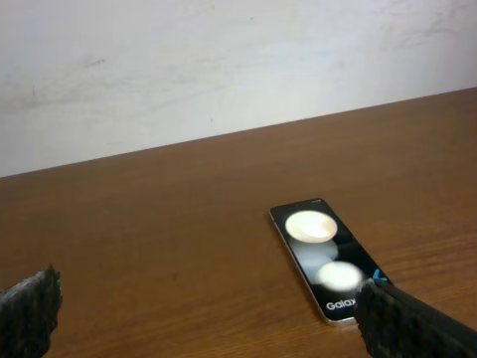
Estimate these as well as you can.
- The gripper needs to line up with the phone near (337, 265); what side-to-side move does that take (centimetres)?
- 11.8 cm right
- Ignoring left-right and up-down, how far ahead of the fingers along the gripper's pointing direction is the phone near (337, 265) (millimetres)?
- 172 mm
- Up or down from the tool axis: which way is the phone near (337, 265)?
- down
